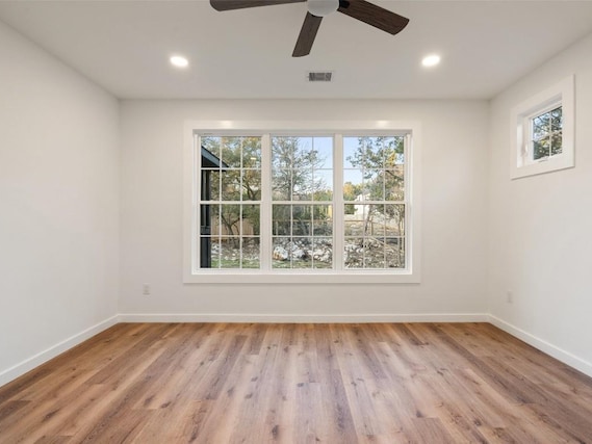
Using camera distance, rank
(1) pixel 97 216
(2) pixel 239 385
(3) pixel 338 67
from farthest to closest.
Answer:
(1) pixel 97 216 → (3) pixel 338 67 → (2) pixel 239 385

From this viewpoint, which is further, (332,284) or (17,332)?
(332,284)

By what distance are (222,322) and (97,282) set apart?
139 cm

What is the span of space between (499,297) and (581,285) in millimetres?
1046

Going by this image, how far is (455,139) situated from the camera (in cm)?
356

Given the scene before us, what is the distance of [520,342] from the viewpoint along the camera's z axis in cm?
291

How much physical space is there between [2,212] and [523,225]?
449 centimetres

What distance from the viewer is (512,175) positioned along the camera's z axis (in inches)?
124

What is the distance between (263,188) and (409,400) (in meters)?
2.64

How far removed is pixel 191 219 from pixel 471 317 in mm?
3529

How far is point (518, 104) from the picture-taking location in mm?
3061

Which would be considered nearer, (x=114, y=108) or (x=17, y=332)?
(x=17, y=332)

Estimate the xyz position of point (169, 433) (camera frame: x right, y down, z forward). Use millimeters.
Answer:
(-706, 1182, 1732)

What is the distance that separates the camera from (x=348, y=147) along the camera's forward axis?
374cm

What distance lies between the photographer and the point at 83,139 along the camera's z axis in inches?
124

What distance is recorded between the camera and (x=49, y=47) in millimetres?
2636

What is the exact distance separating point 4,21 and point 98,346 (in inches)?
108

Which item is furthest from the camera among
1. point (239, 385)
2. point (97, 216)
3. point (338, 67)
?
point (97, 216)

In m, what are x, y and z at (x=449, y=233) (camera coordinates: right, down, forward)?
(1.85, 0.14, 3.55)

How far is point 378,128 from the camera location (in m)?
3.58

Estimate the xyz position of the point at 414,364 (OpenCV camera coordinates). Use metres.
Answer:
(1.00, 1.19, 2.50)

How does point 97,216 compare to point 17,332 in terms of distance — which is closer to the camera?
point 17,332

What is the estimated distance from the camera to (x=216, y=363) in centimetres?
259
